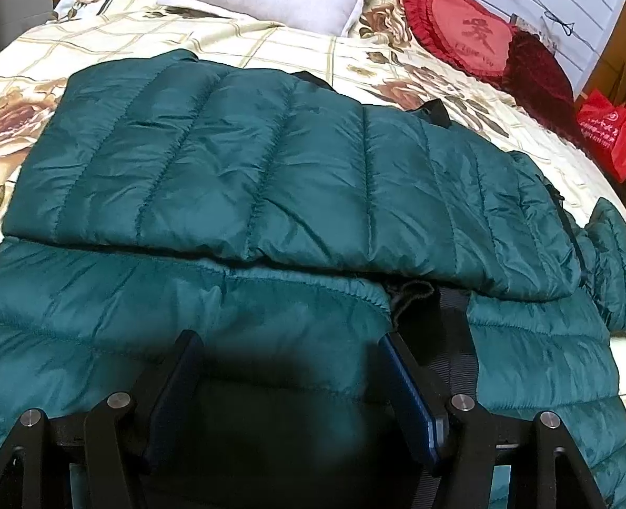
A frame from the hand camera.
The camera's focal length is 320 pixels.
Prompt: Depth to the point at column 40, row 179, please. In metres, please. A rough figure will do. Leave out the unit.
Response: 0.12

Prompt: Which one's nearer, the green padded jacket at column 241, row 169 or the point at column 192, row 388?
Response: point at column 192, row 388

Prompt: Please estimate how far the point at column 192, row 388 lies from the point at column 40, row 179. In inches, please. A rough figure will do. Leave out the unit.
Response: 5

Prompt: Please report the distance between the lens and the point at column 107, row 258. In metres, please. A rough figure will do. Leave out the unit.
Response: 0.13

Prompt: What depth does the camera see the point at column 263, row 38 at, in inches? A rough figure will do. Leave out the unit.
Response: 17

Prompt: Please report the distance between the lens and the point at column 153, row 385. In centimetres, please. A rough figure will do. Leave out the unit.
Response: 8

